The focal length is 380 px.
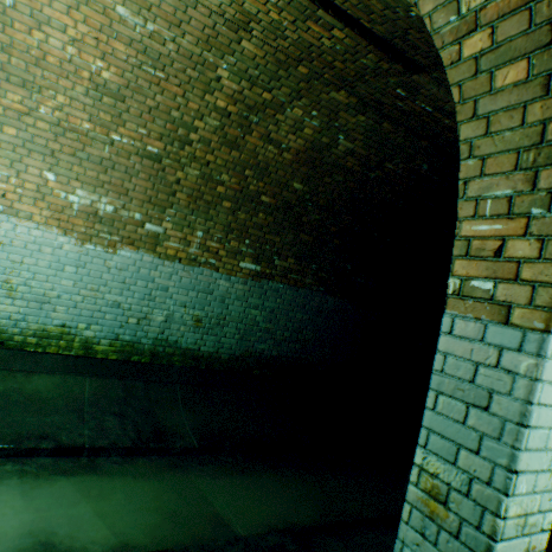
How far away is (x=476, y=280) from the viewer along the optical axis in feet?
5.66

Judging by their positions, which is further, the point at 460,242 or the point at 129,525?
the point at 129,525

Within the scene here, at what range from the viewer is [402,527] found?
5.80ft

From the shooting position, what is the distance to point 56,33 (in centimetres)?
416

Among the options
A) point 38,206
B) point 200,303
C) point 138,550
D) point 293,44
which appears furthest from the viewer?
point 200,303

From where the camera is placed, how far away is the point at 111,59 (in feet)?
14.5

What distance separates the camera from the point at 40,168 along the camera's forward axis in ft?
15.6

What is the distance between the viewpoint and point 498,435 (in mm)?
1507

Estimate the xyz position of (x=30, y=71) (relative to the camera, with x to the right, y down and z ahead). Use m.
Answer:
(-2.75, -2.26, 4.34)

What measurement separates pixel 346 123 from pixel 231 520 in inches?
198

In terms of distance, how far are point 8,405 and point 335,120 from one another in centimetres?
543

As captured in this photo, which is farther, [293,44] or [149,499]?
[293,44]

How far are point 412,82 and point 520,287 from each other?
347 cm

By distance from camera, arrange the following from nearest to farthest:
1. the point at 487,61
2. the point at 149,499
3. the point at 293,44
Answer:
the point at 487,61 → the point at 149,499 → the point at 293,44

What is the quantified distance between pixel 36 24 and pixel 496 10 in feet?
14.5

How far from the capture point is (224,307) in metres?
6.17

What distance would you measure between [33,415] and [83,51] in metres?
4.13

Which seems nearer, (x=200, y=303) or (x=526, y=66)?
(x=526, y=66)

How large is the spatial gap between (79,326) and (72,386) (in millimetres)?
818

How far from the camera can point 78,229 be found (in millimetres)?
5057

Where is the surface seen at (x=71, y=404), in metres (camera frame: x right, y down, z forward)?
(-2.55, 1.61, 4.60)

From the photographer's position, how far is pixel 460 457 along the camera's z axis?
161 cm

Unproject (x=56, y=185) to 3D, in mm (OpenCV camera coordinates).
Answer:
(-2806, -1137, 4871)
